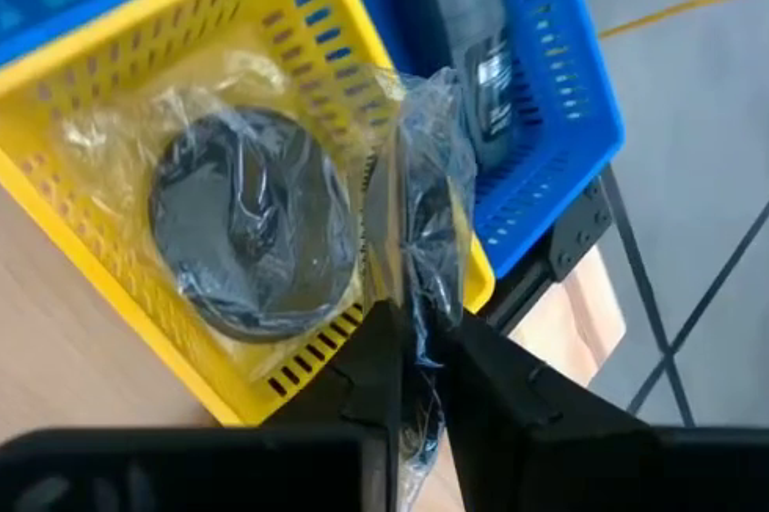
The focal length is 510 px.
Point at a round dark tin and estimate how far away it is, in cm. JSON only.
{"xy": [245, 233], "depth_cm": 19.4}
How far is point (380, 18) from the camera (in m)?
0.221
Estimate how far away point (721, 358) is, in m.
2.346
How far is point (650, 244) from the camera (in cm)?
190.4
